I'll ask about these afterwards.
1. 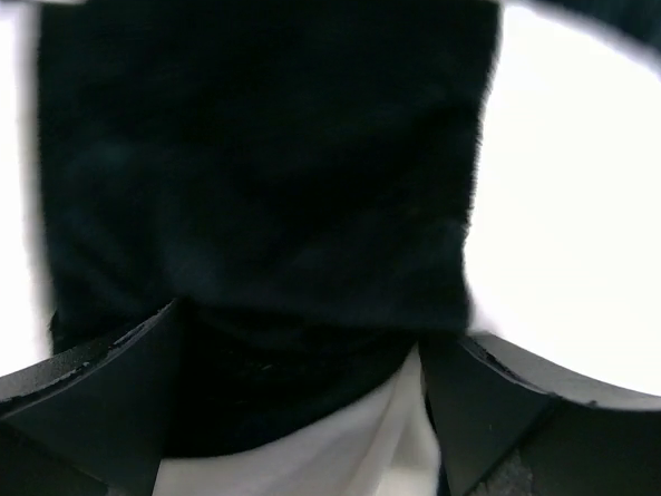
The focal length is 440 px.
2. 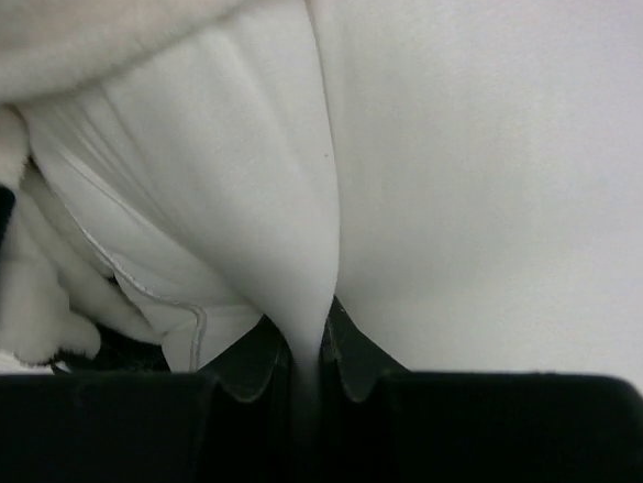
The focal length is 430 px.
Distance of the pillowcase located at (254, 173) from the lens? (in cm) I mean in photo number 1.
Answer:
About 14.0 centimeters from the camera.
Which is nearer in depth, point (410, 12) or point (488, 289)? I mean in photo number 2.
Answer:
Should be point (410, 12).
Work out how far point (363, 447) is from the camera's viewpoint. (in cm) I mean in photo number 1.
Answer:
The depth is 13.5 centimeters.
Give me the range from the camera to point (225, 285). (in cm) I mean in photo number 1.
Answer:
It's roughly 13.4 centimeters from the lens.
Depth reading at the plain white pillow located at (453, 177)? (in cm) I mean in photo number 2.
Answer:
The plain white pillow located at (453, 177) sits about 16.6 centimeters away.
